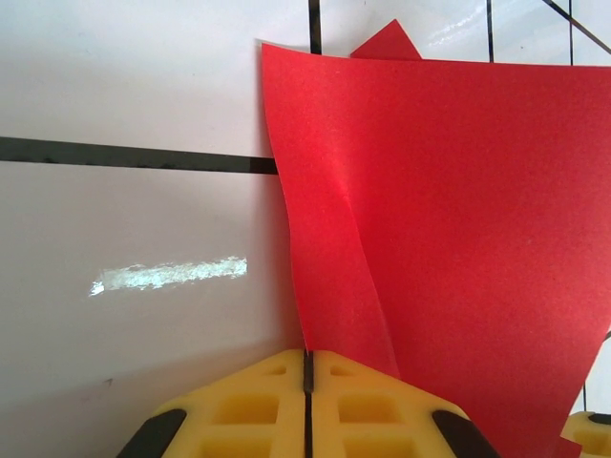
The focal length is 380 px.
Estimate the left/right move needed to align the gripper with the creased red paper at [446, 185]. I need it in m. right 0.038 metres
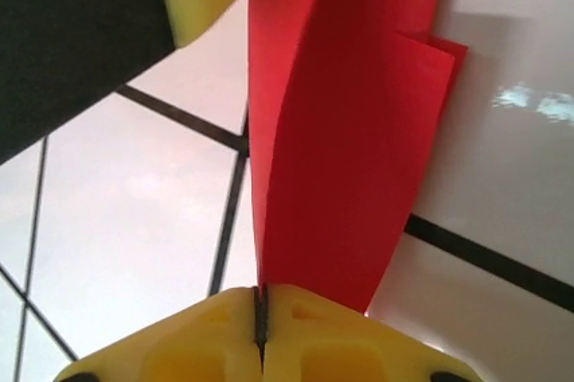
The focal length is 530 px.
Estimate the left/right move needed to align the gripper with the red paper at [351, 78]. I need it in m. right 0.016 metres
